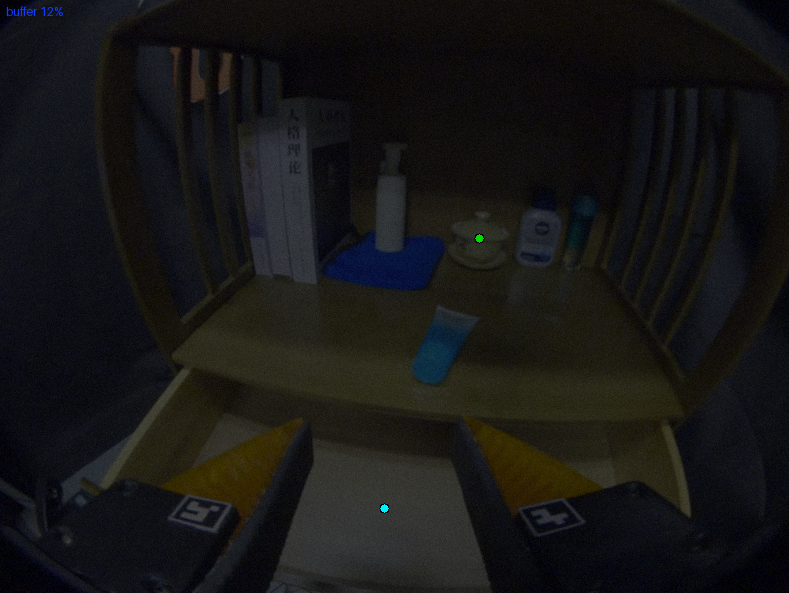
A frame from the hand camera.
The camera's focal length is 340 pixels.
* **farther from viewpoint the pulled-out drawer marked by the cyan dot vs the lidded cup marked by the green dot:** lidded cup
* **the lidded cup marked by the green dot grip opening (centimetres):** 7.2
